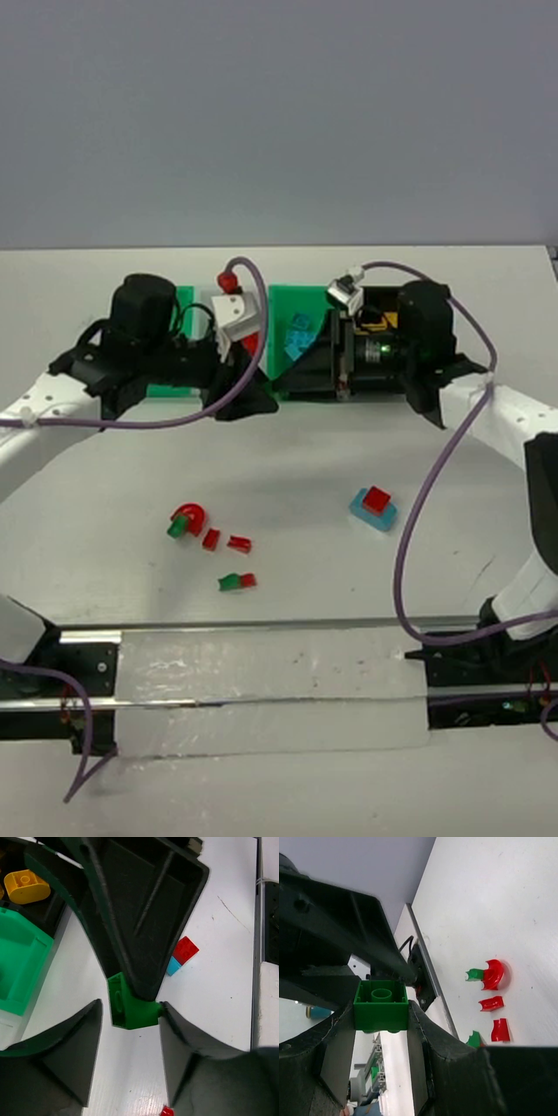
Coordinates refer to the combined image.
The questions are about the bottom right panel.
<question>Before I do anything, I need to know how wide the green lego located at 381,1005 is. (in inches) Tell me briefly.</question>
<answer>Measured across, the green lego located at 381,1005 comes to 1.2 inches.</answer>
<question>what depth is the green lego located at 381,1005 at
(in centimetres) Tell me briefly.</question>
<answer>The green lego located at 381,1005 has a depth from the camera of 13.0 centimetres.</answer>
